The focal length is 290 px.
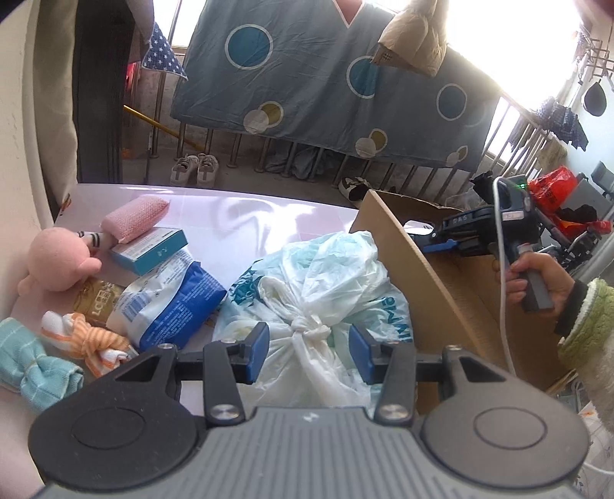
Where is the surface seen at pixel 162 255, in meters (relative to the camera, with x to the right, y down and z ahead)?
(-0.166, -0.006, 0.287)

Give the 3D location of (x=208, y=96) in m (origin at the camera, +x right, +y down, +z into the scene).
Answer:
(-0.479, -0.763, 1.098)

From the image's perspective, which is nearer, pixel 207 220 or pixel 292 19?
pixel 207 220

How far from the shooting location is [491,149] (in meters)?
1.523

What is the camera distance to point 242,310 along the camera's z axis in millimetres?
291

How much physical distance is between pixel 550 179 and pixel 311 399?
1696mm

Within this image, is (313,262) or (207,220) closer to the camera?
(313,262)

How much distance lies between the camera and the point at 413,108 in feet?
4.175

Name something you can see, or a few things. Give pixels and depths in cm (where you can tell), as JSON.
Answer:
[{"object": "tied white plastic bag", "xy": [318, 291], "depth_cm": 27.6}, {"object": "pink plush toy", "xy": [62, 261]}, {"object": "light blue knotted cloth", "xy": [33, 357]}, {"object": "pale pink table", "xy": [245, 215], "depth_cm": 48.4}, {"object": "orange striped knotted cloth", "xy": [91, 340], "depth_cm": 21.1}, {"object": "teal carton", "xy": [152, 250], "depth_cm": 27.6}]

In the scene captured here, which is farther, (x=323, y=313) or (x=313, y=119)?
(x=313, y=119)

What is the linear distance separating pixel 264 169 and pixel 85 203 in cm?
120.5

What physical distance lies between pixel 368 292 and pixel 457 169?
5.416 feet

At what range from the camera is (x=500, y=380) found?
2.66 inches

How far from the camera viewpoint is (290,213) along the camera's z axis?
1.728 feet

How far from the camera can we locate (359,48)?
1040mm

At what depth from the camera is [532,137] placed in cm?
141.0

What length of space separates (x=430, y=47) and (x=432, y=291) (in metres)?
0.938

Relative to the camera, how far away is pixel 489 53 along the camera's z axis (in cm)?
108.6
